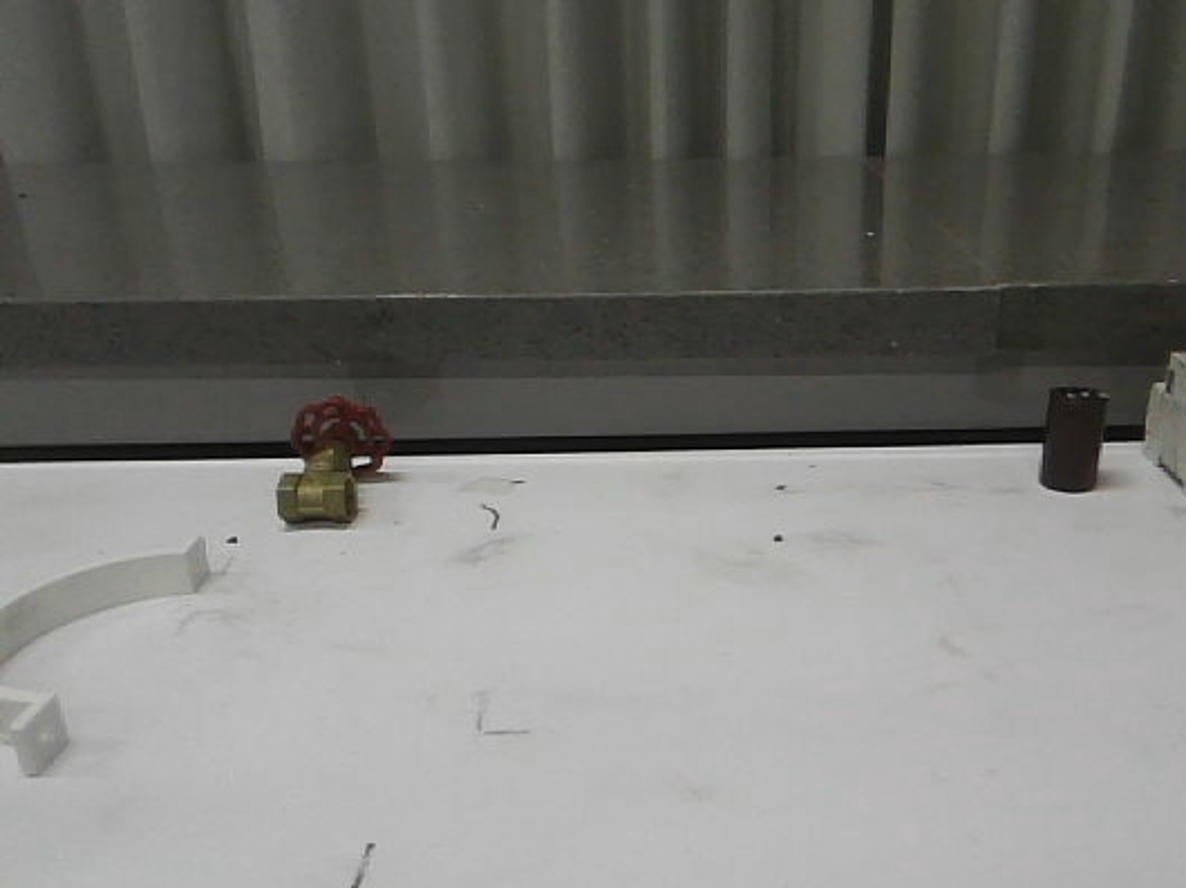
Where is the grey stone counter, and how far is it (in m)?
(146, 260), 1.326 m
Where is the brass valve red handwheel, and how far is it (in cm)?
(343, 439), 60.0 cm
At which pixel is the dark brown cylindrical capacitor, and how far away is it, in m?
(1075, 419), 0.575 m
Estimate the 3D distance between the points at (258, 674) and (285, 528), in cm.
13.6
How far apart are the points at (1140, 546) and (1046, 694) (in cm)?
15.0
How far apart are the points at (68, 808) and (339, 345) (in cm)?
32.6
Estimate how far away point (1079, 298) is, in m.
0.62
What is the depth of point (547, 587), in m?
0.51
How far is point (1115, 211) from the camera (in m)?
1.28
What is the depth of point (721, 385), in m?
0.66
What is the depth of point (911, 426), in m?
0.66
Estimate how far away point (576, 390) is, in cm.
65.5
